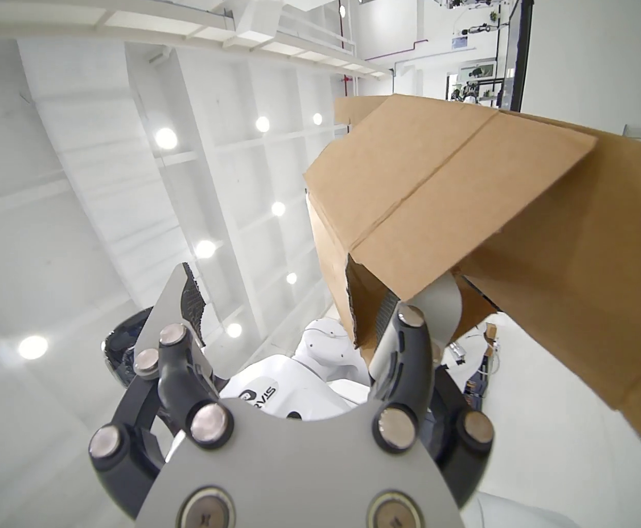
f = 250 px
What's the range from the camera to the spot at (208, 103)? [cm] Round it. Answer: 543
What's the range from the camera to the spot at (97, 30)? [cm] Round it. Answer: 363
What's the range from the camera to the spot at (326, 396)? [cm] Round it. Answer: 42
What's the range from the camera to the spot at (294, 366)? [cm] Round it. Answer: 45
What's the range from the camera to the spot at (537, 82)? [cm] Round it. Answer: 57
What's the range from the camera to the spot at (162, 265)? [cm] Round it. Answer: 565
